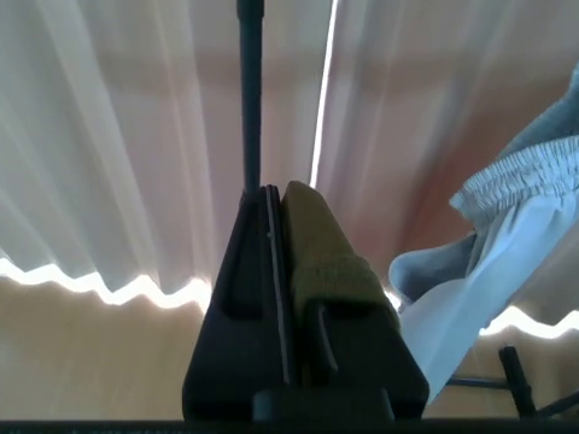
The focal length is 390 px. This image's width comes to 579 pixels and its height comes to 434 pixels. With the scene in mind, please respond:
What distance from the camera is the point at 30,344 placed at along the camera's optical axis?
1144 millimetres

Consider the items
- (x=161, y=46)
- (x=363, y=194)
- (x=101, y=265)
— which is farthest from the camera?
(x=101, y=265)

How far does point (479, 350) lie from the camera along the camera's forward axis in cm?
121.2

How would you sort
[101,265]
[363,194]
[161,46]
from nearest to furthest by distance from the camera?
[161,46], [363,194], [101,265]

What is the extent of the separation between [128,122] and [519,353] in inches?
49.05

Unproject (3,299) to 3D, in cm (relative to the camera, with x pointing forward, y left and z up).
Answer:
(122.7, 96.7, -28.0)

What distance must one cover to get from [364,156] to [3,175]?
0.89 m

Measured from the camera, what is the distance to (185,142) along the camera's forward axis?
818 millimetres

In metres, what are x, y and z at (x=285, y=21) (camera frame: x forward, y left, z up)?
(0.644, 0.008, 0.323)

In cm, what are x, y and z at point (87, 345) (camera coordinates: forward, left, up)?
(115.5, 62.7, -39.9)

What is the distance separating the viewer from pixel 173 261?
1.15 meters

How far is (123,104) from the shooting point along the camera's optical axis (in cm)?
75.8

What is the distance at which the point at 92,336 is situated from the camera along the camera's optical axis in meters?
1.17

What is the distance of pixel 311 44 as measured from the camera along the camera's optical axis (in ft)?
2.21

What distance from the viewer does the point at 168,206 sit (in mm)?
972

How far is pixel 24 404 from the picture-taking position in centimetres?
104.0

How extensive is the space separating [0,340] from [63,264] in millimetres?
297

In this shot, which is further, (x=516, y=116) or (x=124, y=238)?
(x=124, y=238)

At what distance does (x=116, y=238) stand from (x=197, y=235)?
0.26m

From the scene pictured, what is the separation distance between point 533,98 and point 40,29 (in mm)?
868

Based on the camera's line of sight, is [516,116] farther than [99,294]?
No

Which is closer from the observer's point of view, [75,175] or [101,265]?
[75,175]

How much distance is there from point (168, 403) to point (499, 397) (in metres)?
0.92
